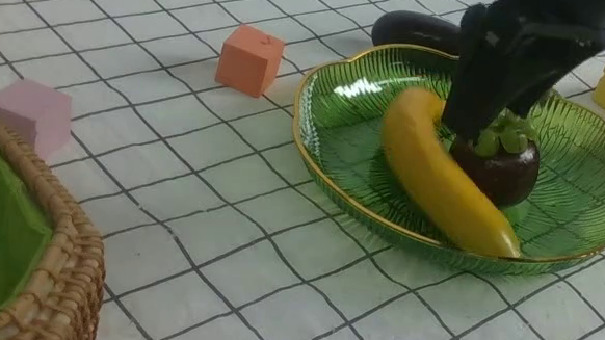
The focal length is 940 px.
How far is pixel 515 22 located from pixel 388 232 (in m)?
0.15

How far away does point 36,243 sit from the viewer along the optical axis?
1.225 feet

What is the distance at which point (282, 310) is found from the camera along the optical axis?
1.767ft

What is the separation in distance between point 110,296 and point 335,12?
43.5 centimetres

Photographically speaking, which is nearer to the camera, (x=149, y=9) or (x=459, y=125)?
(x=459, y=125)

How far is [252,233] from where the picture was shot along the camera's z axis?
59.0 cm

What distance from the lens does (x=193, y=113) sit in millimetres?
692

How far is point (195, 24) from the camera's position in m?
0.81

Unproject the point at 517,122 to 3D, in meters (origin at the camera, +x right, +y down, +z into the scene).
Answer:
(0.139, -0.031, 0.600)

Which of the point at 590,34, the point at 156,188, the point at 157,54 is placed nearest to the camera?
the point at 590,34

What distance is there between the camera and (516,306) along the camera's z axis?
576mm

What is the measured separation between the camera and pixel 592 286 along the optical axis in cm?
60.5

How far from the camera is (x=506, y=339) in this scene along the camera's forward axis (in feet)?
1.80

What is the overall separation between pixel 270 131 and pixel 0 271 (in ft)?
1.00

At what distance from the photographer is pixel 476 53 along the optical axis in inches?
20.47

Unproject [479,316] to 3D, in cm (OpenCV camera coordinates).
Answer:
(10.7, 8.9, 56.1)

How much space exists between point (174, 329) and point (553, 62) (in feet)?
0.83

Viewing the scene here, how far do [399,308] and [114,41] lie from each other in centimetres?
34.3

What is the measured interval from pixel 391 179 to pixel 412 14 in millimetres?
206

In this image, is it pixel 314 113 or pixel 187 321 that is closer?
pixel 187 321

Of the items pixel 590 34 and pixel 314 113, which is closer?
pixel 590 34

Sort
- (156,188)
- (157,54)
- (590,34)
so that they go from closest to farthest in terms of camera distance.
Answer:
(590,34) < (156,188) < (157,54)

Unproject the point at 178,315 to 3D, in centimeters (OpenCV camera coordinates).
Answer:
(-6.6, 7.9, 52.3)
